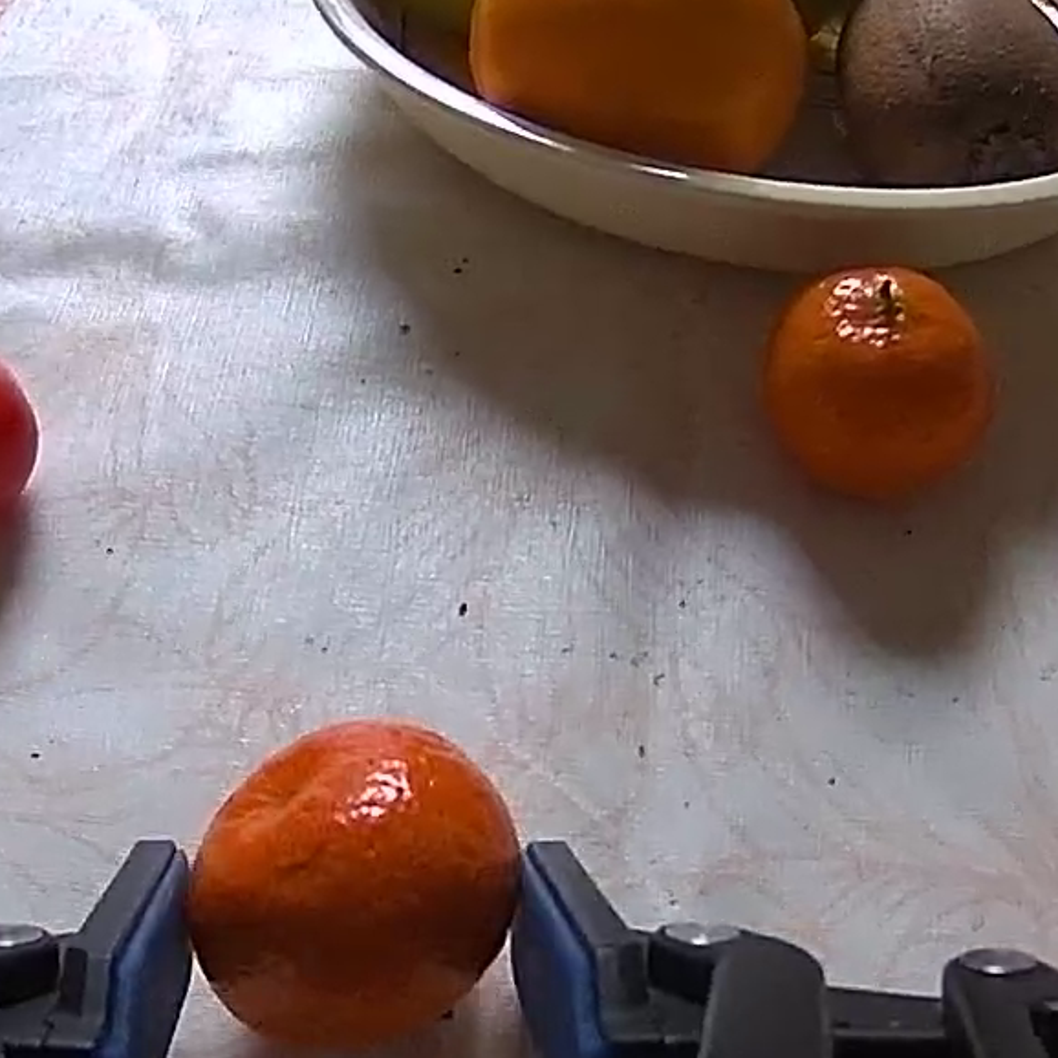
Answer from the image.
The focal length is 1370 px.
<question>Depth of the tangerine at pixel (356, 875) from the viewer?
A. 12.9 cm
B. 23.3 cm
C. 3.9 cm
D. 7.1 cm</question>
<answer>A</answer>
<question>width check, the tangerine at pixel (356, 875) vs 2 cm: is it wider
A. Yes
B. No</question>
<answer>A</answer>
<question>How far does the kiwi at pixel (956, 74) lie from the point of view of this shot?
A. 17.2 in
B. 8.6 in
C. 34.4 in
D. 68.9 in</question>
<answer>B</answer>
